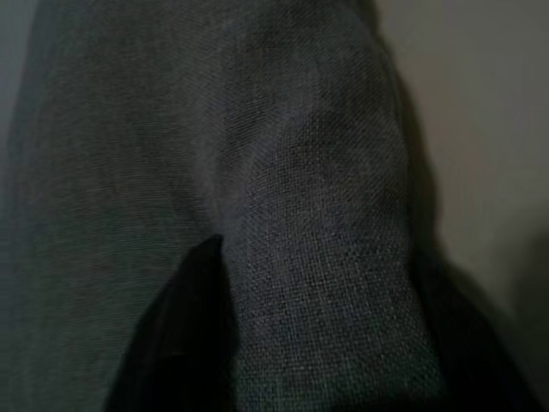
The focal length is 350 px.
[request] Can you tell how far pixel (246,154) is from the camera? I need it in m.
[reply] 0.099 meters.
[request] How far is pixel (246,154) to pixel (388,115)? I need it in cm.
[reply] 4.2 centimeters.
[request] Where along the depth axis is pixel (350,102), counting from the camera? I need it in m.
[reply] 0.098 meters.
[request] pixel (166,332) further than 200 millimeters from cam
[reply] Nope.
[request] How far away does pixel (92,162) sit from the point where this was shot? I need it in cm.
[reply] 12.5 centimeters.
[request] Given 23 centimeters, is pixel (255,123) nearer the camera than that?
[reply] Yep.
